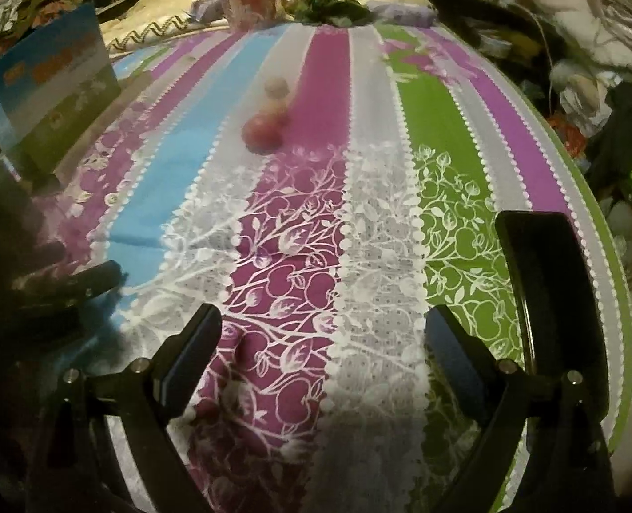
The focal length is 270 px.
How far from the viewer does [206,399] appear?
4.51 inches

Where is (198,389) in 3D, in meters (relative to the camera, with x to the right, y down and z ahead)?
(-0.059, 0.068, 0.117)

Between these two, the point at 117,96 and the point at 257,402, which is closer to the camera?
the point at 257,402

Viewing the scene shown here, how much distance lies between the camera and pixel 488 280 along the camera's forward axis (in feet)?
0.453

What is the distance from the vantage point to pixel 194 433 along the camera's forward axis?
0.104 metres

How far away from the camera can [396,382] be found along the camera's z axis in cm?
11.7

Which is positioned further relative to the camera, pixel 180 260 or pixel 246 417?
pixel 180 260

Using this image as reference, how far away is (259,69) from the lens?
293 millimetres

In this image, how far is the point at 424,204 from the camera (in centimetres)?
16.6

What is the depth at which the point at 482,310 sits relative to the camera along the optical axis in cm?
13.0

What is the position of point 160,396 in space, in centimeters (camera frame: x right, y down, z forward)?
(-4.6, 4.3, 6.4)

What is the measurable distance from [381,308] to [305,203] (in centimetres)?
8.2

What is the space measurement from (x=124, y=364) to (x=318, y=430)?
0.115m

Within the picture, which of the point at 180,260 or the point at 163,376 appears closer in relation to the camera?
the point at 163,376

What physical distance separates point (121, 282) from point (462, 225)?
9.20 inches

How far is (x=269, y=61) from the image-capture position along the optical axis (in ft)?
1.007

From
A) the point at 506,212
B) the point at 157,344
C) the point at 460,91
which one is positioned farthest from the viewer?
the point at 460,91

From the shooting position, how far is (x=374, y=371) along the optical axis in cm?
12.1

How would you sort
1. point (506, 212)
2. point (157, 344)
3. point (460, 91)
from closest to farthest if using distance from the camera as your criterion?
point (157, 344) → point (506, 212) → point (460, 91)

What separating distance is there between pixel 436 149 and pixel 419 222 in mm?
78

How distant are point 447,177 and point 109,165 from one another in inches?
12.53

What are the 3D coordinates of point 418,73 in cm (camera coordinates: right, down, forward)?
(12.3, -21.8, 25.6)

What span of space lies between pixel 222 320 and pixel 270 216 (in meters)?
0.071
